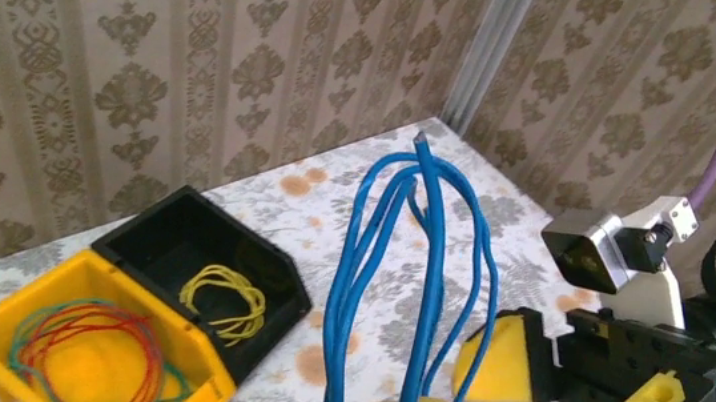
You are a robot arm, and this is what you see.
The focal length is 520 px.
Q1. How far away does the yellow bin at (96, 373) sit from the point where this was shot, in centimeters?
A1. It's about 46.4 centimeters away.

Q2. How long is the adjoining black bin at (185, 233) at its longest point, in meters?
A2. Around 0.183 meters long.

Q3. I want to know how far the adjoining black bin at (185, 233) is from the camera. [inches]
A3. I'd estimate 22.7 inches.

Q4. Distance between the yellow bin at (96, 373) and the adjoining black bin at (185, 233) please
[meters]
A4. Estimated: 0.173 meters.

